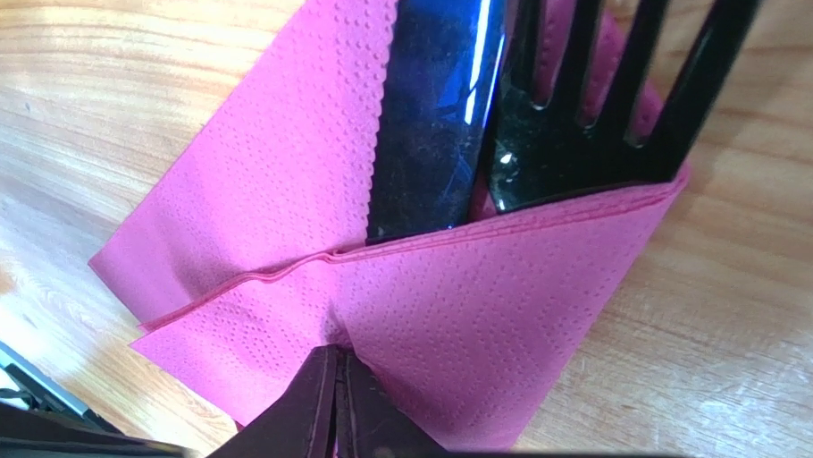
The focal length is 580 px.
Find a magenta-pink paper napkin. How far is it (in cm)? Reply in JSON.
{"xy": [462, 306], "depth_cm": 10.2}
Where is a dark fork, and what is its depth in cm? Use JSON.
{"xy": [561, 158], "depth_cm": 7.6}
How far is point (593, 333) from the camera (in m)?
0.10
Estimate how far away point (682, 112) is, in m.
0.07
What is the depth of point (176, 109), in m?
0.13
